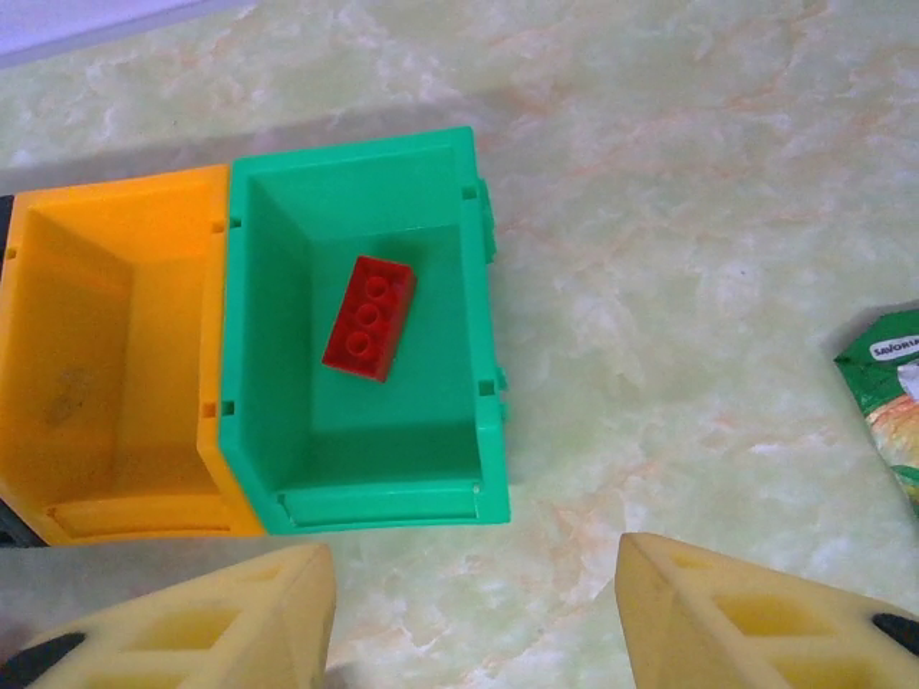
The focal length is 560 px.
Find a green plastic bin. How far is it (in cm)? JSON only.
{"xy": [330, 448], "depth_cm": 30.9}
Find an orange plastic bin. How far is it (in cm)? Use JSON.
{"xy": [112, 264], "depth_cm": 33.6}
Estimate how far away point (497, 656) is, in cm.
27.6
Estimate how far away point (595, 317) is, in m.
0.309
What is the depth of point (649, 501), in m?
0.282
